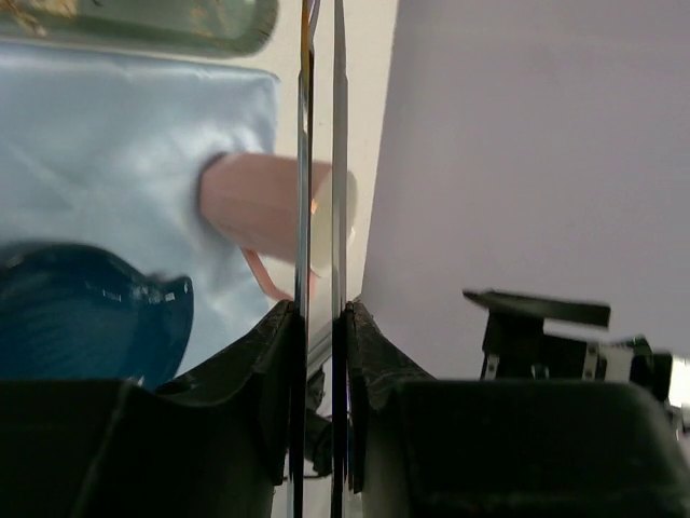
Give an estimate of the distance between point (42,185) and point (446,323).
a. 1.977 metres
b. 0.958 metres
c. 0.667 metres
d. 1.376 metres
c.
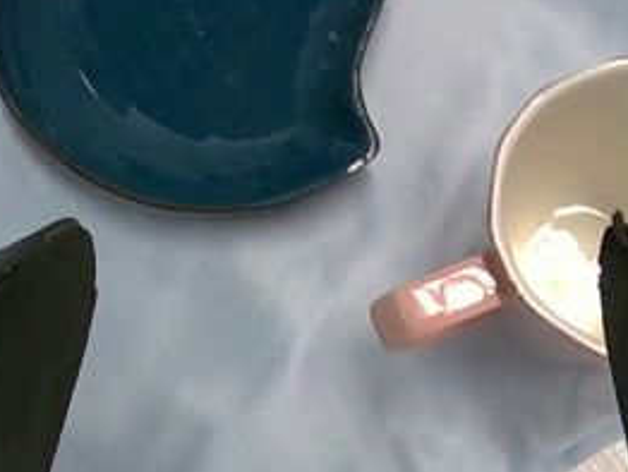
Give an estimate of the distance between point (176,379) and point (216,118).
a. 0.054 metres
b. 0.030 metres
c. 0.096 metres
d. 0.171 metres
c.
